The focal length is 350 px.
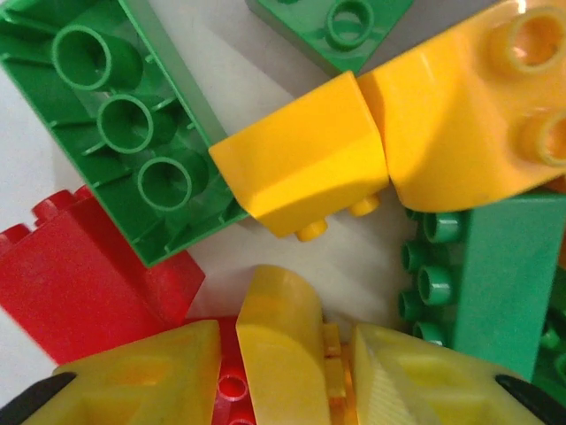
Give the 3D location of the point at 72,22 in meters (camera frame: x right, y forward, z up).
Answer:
(-0.049, 0.081, 0.044)

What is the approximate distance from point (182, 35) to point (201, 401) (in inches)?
3.53

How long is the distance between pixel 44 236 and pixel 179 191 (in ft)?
0.104

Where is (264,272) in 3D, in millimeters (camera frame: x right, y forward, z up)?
(-5, 107, -18)

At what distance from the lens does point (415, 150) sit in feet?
0.222

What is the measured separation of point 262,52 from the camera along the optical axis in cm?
9.2

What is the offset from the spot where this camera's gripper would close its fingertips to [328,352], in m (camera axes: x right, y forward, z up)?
(0.013, 0.008, -0.008)

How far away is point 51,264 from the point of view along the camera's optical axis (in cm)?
7.9

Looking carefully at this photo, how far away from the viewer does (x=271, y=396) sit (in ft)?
0.290

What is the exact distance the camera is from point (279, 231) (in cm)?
8.6

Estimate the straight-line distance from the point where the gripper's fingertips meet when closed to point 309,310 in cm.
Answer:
1.0

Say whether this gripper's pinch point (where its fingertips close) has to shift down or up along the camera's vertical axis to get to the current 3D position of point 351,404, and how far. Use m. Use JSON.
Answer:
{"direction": "down", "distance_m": 0.018}

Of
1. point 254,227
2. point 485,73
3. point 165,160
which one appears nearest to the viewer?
point 485,73

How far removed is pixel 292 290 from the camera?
0.101m

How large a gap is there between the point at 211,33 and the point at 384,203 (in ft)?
0.220

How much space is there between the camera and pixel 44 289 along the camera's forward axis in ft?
0.265

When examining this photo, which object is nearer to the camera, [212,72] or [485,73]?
[485,73]

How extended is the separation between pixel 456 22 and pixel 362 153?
0.162ft

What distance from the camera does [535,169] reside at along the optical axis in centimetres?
6.0

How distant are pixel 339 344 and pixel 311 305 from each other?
0.050 ft

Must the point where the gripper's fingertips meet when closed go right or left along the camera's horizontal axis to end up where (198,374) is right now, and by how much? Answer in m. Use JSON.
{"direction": "left", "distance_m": 0.018}

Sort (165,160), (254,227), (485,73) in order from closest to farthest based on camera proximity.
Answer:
(485,73)
(165,160)
(254,227)

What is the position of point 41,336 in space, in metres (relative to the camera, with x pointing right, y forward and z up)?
(-0.059, 0.085, -0.031)

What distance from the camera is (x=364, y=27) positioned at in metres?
0.069

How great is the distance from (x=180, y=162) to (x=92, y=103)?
3.0cm

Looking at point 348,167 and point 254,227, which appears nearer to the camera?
point 348,167

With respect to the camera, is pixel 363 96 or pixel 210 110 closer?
pixel 363 96
